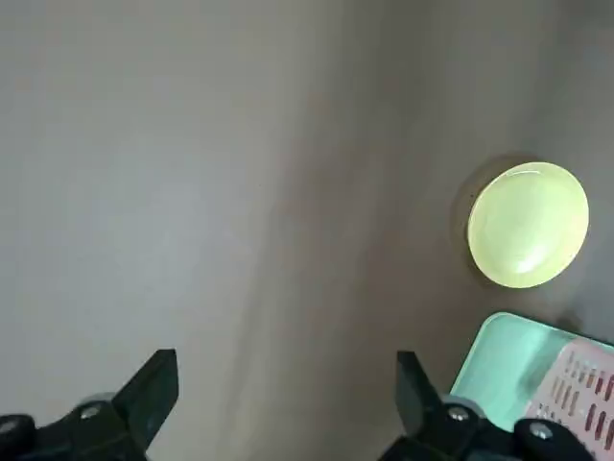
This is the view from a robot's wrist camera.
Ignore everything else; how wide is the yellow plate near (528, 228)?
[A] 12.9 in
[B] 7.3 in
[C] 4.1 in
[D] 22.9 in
[B]
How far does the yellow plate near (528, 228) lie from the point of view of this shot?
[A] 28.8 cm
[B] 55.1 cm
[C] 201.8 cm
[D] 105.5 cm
[B]
